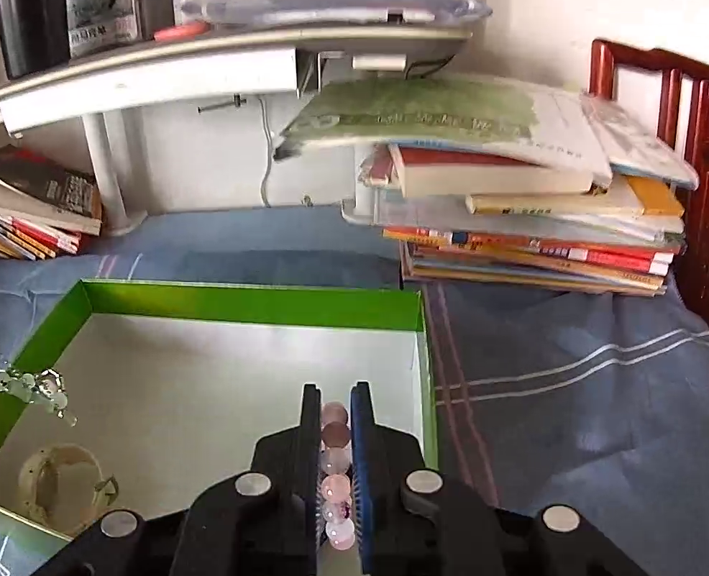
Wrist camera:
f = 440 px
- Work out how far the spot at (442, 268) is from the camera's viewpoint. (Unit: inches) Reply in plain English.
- Along the camera's viewing axis, the spot at (442, 268) is 16.0 in out.
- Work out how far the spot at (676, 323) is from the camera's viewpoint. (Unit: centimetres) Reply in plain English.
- The range from the camera to the spot at (676, 323) is 35.9 cm.
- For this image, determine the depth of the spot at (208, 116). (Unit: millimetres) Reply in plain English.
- Seen from the camera, the spot at (208, 116) lies at a depth of 541 mm.
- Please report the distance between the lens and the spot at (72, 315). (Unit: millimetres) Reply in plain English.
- The spot at (72, 315) has a depth from the camera of 303 mm.
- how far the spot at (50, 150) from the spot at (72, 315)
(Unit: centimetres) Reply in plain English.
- The Euclidean distance from the spot at (50, 150) to the spot at (72, 315) measures 41.0 cm.
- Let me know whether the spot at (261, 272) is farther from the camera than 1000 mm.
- No
